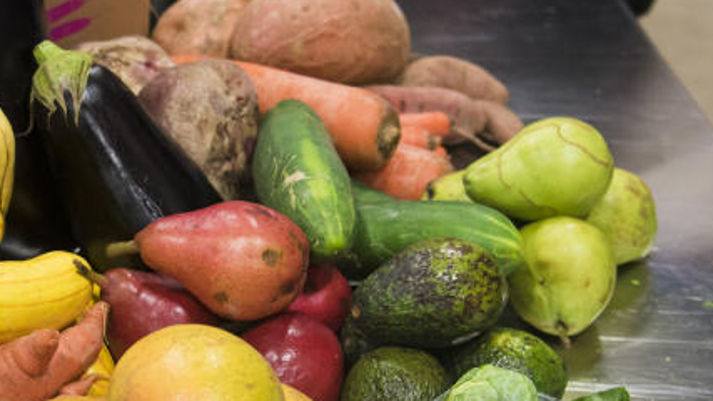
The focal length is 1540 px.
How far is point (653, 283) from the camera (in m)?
1.092
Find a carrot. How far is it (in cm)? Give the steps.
Position in the image: (336, 111)
Edge pixels: (176, 55), (396, 144)
Apparent size = √((396 - 176)² + (144 - 55)²) = 237 px
Real size ≈ 16.6 cm
Distance from the camera = focal length · real size / apparent size = 1540 · 16.6 / 237 = 107.9 cm
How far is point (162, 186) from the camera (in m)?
0.945
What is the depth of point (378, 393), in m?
0.873
